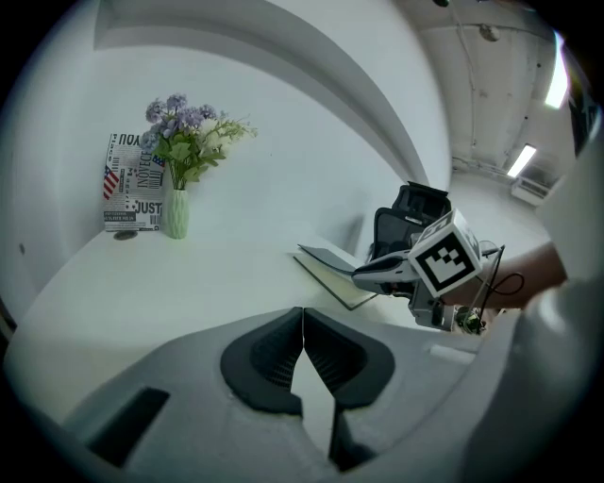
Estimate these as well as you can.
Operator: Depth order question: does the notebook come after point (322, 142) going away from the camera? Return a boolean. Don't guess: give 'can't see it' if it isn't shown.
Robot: false
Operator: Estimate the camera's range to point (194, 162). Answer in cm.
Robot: 25.3
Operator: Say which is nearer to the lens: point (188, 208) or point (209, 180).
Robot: point (188, 208)
